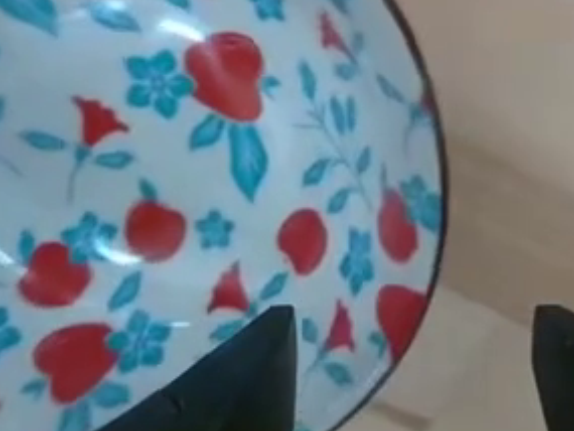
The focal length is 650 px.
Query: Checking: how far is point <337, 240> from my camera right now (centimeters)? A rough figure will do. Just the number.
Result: 13
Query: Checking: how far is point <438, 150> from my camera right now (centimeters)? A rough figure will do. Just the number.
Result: 9
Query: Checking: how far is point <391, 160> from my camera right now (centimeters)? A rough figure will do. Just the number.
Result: 11
